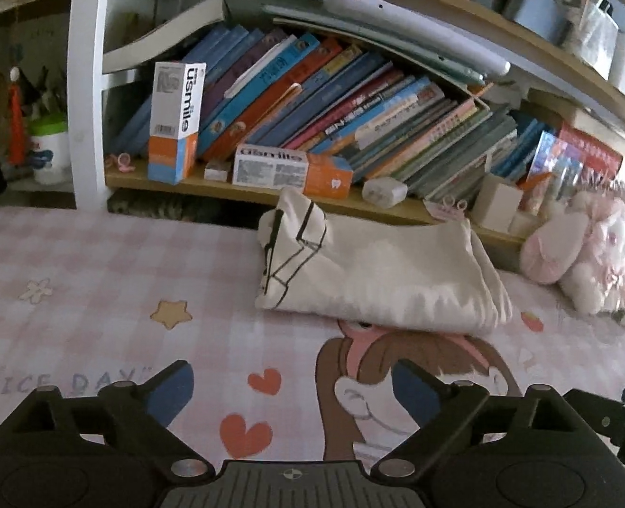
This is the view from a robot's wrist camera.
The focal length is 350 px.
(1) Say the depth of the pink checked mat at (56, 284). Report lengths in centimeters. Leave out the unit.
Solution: 26.4
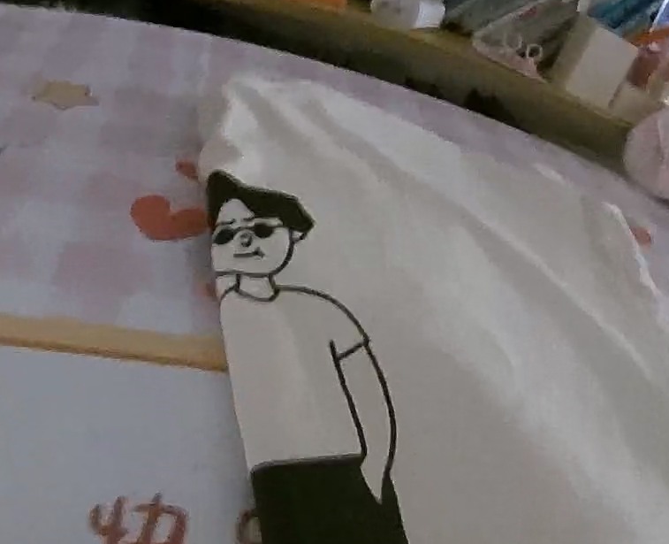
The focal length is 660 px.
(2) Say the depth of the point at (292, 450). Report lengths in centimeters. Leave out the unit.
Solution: 18.9
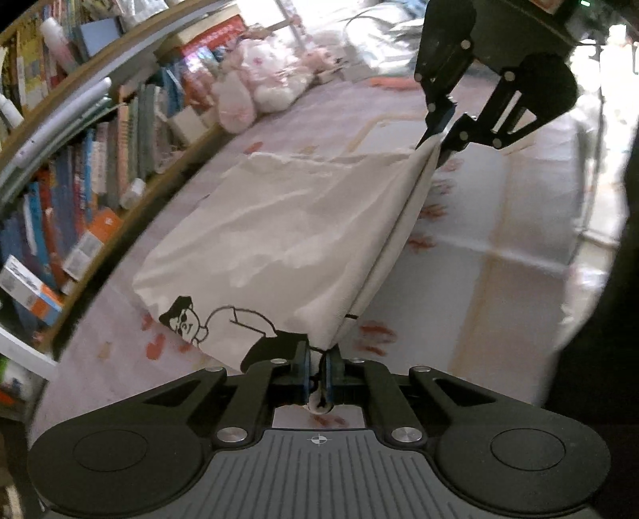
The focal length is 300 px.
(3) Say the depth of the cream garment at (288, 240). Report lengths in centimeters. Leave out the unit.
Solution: 26.1
